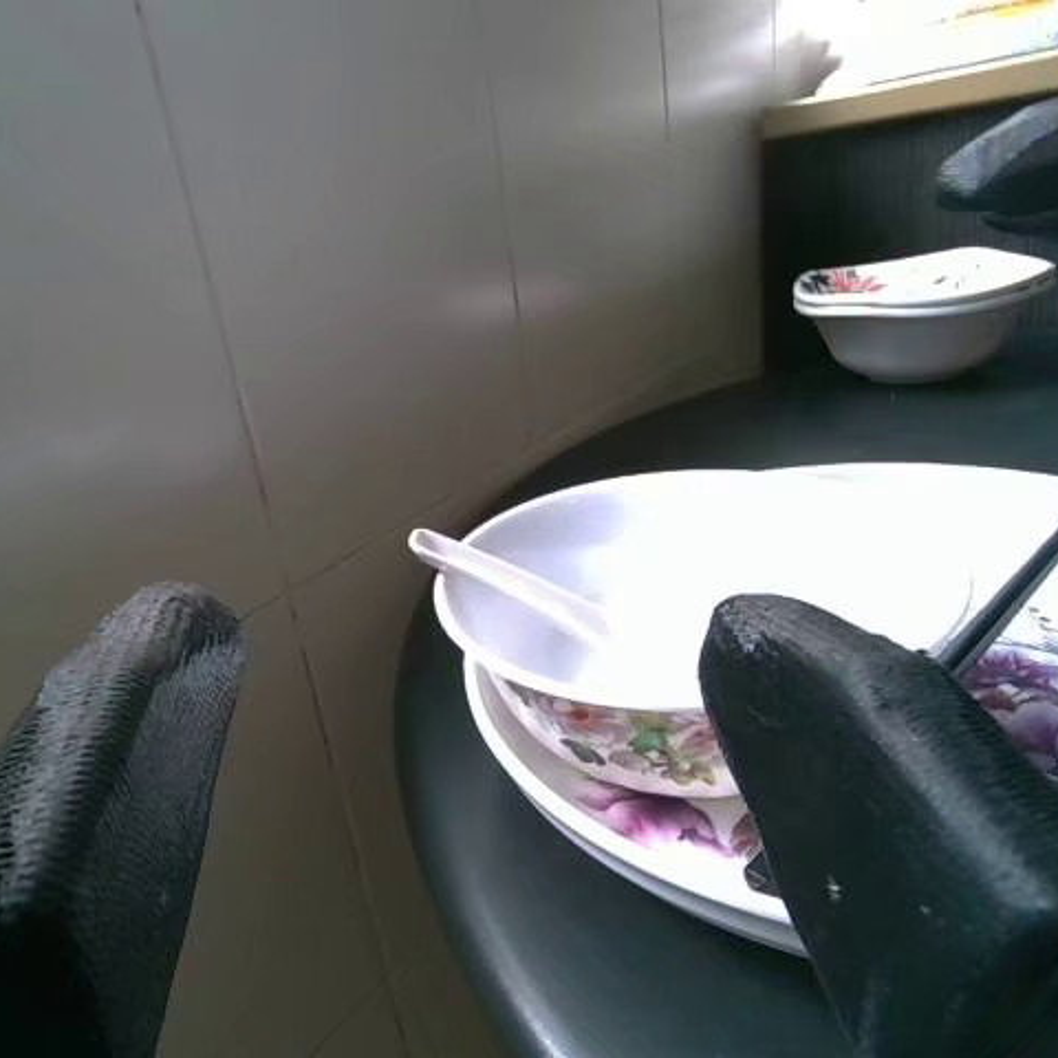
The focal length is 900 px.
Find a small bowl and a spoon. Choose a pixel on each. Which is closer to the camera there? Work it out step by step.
Small bowl: pixel (649, 545), depth ~ 30.8 cm
Spoon: pixel (556, 605), depth ~ 26.3 cm
Compare the depths: 26.3 < 30.8
Closer: spoon
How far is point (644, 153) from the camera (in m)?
0.584
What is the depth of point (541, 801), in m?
0.203
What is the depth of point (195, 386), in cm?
34.7
